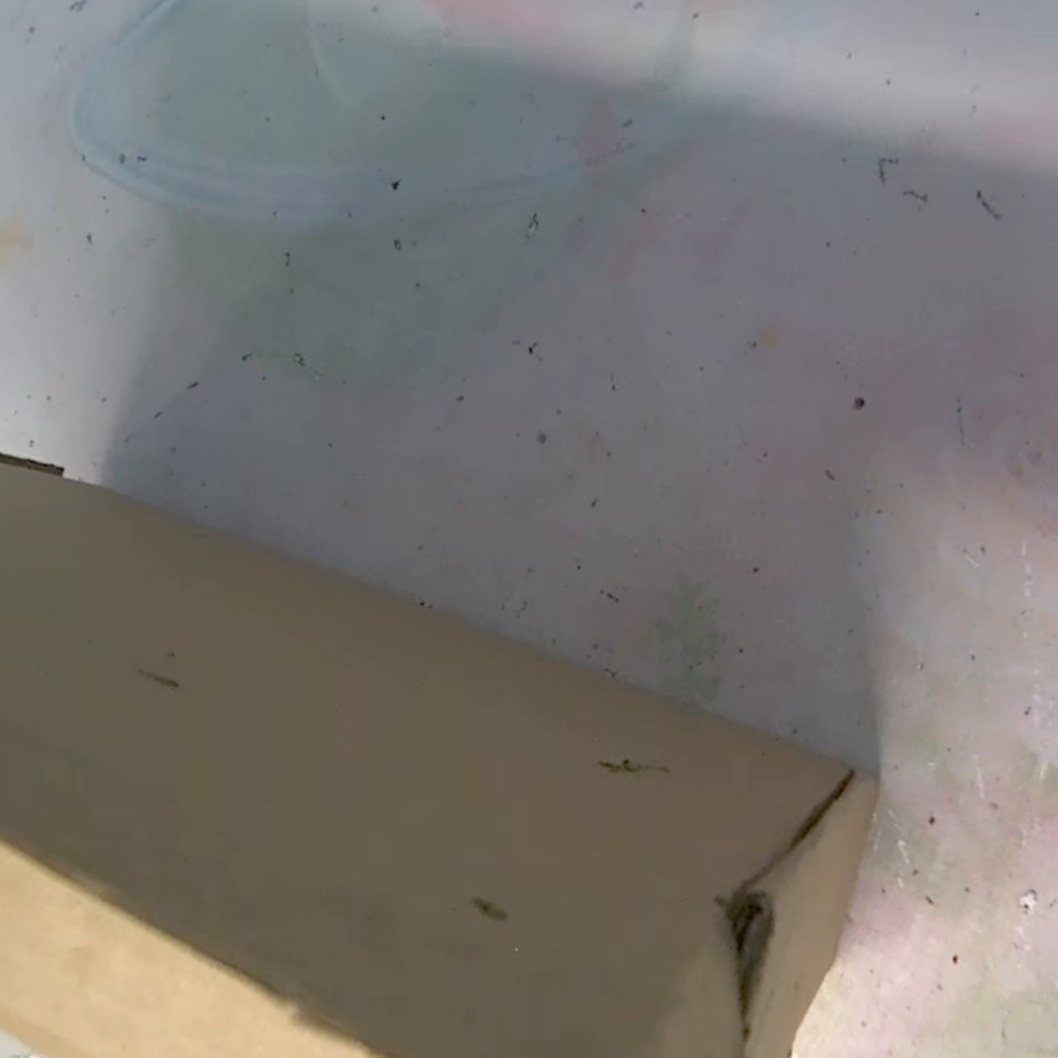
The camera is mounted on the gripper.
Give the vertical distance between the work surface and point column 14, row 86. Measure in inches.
0.0 inches
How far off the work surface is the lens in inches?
10.9 inches
